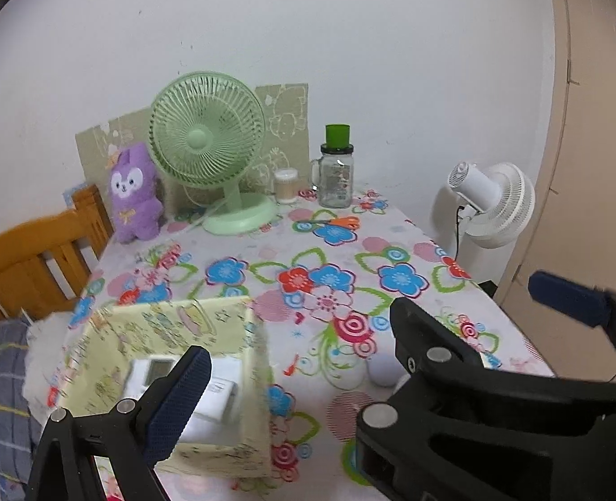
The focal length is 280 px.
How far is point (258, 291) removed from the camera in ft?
1.33

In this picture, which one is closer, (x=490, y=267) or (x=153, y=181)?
(x=153, y=181)

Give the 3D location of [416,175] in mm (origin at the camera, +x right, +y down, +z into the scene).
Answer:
(335, -238, 795)

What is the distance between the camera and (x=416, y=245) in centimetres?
49.3

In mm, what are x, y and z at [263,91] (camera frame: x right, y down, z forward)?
(-106, -373, 563)

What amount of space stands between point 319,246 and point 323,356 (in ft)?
0.76

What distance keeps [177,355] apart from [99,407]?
119 millimetres

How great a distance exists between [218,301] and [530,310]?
4.792 feet

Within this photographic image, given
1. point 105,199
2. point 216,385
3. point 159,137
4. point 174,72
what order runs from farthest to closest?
point 105,199 → point 174,72 → point 159,137 → point 216,385

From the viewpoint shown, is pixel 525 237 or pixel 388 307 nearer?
pixel 388 307

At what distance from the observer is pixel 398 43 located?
54.9cm

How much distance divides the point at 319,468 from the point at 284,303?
0.23 metres

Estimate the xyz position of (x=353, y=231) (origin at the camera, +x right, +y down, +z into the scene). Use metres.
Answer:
(0.090, -0.039, 0.540)

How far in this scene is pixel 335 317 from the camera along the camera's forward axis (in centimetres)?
35.7

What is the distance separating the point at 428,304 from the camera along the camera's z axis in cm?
36.7

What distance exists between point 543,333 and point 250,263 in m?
1.40

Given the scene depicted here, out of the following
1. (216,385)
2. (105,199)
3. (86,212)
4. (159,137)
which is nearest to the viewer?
(216,385)

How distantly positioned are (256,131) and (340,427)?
1.420ft

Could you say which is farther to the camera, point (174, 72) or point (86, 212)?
point (86, 212)

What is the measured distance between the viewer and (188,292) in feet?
1.33

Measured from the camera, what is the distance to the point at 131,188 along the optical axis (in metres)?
0.50

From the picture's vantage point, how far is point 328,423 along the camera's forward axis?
238mm

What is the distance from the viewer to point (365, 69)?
58.1cm
